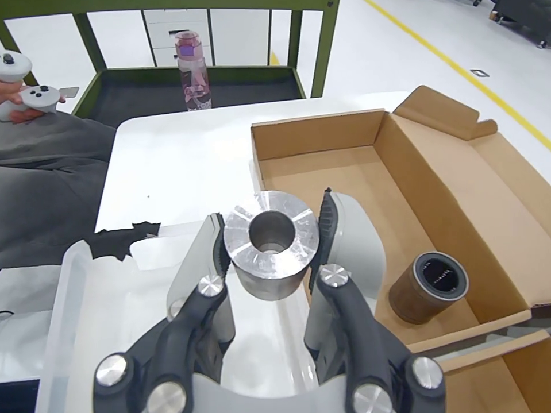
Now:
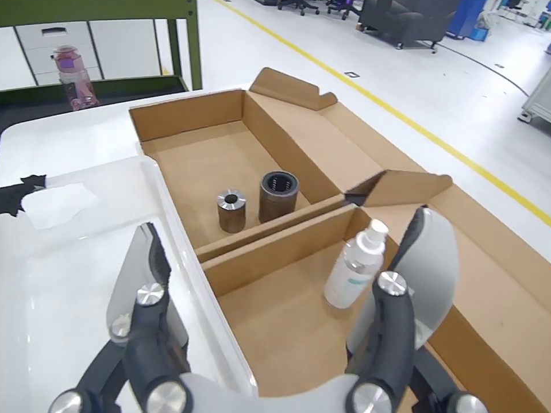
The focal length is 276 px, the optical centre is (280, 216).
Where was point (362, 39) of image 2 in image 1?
[496, 31]
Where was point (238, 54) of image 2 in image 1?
[349, 40]
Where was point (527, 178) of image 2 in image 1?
out of view
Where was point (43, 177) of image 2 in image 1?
[157, 225]
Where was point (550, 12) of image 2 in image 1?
out of view
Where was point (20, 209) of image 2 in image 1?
[127, 254]
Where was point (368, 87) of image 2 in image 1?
[497, 89]
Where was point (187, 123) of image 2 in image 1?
[311, 144]
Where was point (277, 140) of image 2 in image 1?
[424, 189]
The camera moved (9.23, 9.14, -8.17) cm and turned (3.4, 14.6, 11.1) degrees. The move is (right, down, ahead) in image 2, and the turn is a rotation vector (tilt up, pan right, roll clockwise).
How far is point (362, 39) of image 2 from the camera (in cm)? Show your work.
In image 1: (496, 31)
Lens distortion: too large to triangulate
Depth by eye ≈ 328.2 cm
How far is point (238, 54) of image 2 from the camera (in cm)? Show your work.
In image 1: (349, 40)
Lens distortion: too large to triangulate
Depth by eye ≈ 242.4 cm
